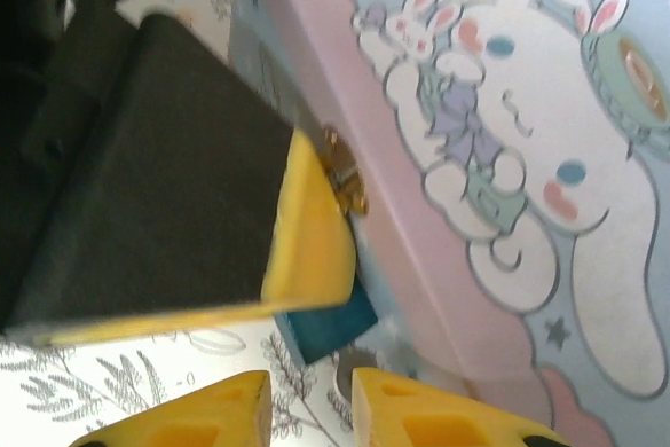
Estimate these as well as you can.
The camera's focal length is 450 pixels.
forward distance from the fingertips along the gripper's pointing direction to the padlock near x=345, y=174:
0.023 metres.
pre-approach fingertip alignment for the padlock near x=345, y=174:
Right 0.007 metres / up 0.039 metres.
